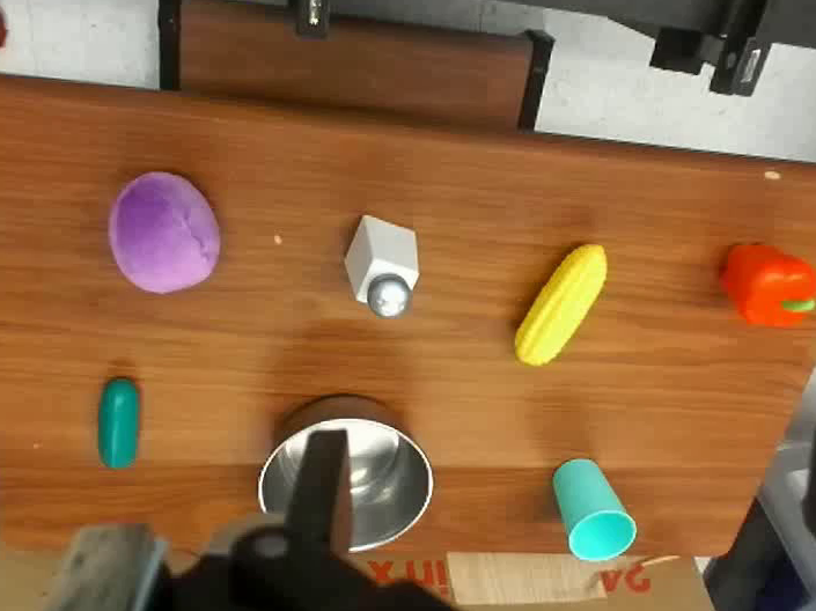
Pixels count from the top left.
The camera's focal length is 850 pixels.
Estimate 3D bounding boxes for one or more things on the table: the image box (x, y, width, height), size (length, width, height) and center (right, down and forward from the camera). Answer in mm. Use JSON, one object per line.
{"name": "purple plush ball", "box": [109, 172, 111, 122], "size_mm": [56, 54, 58], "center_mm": [-137, -48, 492]}
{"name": "white salt shaker", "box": [345, 215, 74, 102], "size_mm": [34, 33, 67], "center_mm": [-16, -27, 516]}
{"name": "yellow toy corn", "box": [515, 244, 93, 122], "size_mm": [87, 30, 28], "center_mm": [101, -3, 568]}
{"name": "green cylindrical object", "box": [97, 377, 43, 92], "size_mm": [64, 26, 25], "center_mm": [-194, 77, 575]}
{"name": "turquoise cup", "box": [553, 458, 84, 103], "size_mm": [53, 48, 63], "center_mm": [141, 157, 645]}

